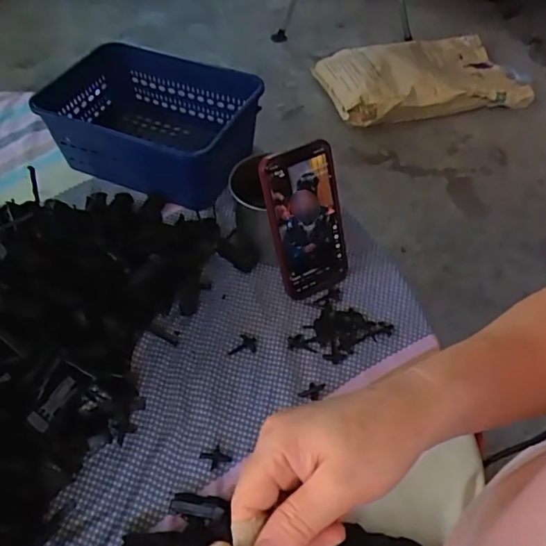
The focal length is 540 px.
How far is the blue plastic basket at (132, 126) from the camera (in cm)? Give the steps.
Edges: (31, 97), (252, 150)
True size parallel to the image plane ≈ 29.3 cm
Apparent size = √((252 − 31)² + (150 − 97)²) = 227 px
Distance = focal length × true size ÷ apparent size = 540 × 29.3 ÷ 227 = 69.7 cm
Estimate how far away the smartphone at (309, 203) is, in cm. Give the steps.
Edges: (292, 148), (323, 290)
True size parallel to the image plane ≈ 14.9 cm
Apparent size = √((323 − 292)² + (290 − 148)²) = 145 px
Distance = focal length × true size ÷ apparent size = 540 × 14.9 ÷ 145 = 55.5 cm
